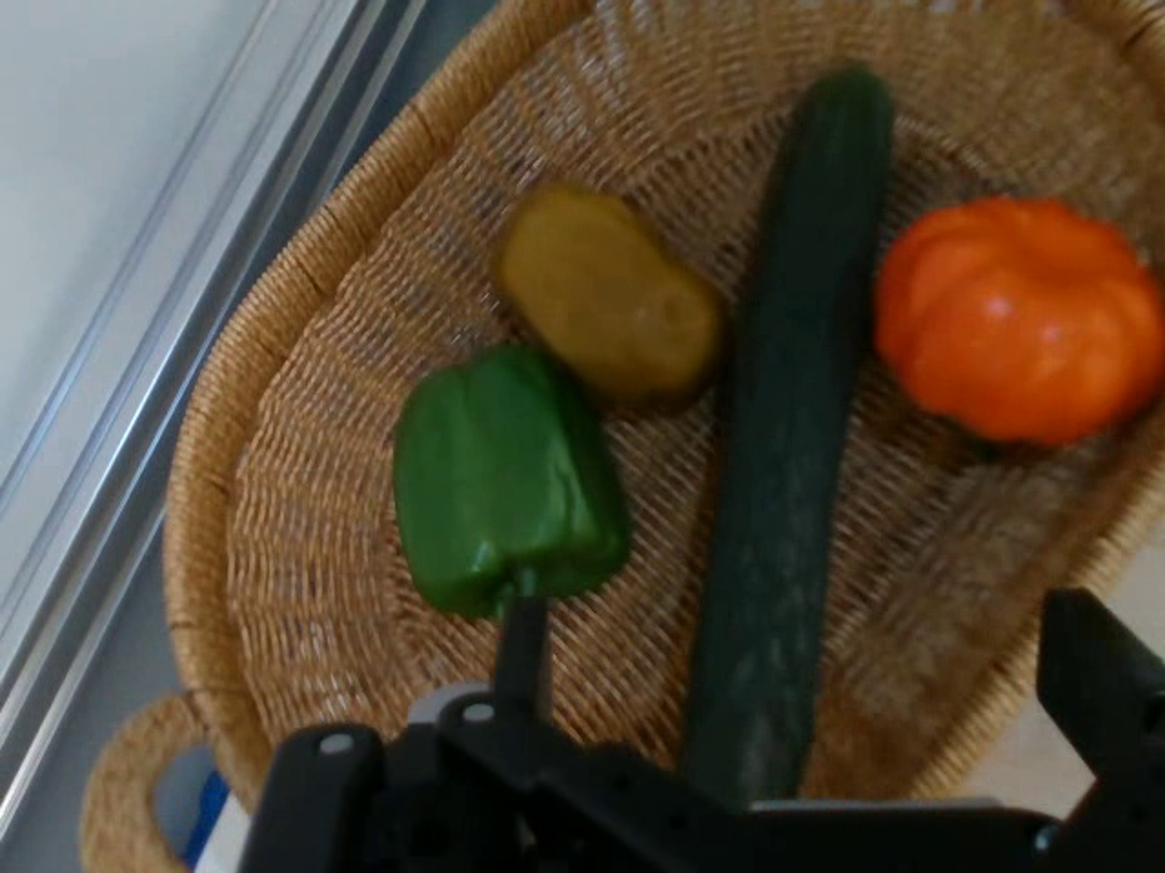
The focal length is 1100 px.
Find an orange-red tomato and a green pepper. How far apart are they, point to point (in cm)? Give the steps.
Orange-red tomato: pixel (1020, 321), depth ≈ 30.5 cm
Green pepper: pixel (506, 481), depth ≈ 33.5 cm
Gap across the image ≈ 15.1 cm
Depth gap = 33.5 − 30.5 = 3.0 cm
Straight-line distance = √(gap across the image² + depth gap²) = √(15.1² + 3.0²) = 15.4 cm
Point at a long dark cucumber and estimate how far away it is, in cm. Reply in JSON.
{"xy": [794, 421], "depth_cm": 33.0}
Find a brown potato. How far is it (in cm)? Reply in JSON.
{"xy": [610, 321], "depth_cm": 36.0}
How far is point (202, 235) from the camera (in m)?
0.504
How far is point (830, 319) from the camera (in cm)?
34.6
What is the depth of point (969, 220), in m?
0.326
